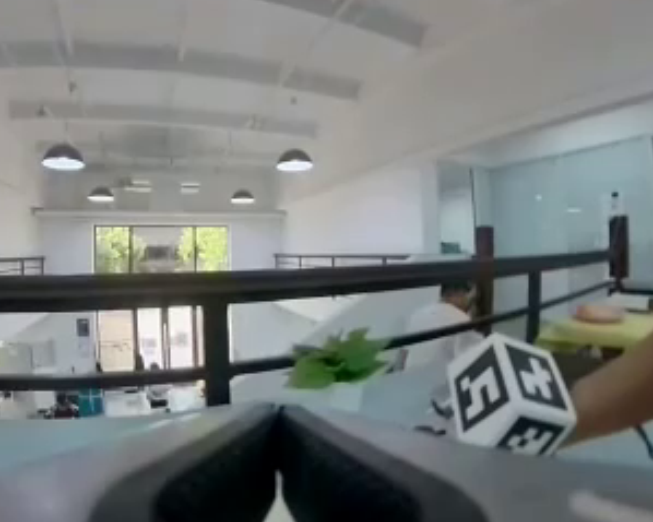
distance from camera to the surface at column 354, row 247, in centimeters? 567.2cm
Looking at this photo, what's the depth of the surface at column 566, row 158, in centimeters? 421.4cm
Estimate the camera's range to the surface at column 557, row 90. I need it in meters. 2.903m
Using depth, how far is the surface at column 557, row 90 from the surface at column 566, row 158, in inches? 66.9in
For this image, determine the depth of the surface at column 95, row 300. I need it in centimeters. 57.2cm
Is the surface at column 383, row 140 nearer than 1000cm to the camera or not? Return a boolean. true
